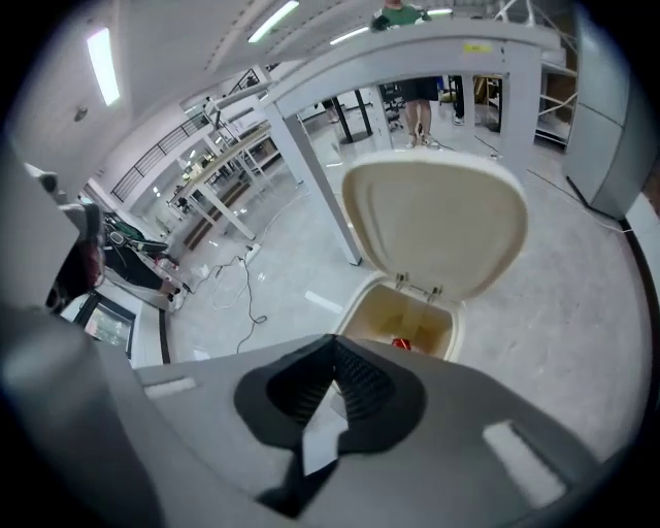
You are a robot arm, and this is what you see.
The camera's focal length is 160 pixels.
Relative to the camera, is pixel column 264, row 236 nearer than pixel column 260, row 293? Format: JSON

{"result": false}

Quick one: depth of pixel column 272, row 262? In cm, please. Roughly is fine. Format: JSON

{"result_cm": 109}

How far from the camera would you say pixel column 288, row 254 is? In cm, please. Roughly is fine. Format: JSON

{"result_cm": 107}

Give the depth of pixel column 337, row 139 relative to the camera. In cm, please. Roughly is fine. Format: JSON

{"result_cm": 240}

